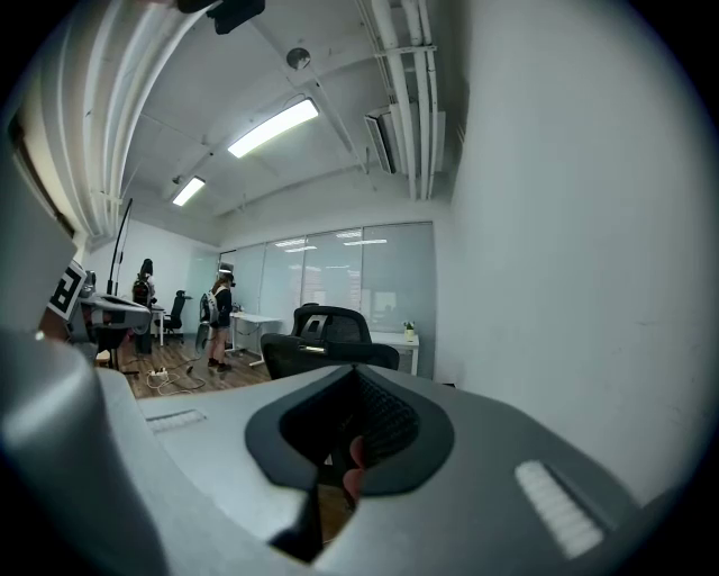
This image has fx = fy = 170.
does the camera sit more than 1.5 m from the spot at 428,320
Yes

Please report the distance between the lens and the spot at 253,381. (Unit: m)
1.81 m

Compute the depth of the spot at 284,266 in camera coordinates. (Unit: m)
3.02 m

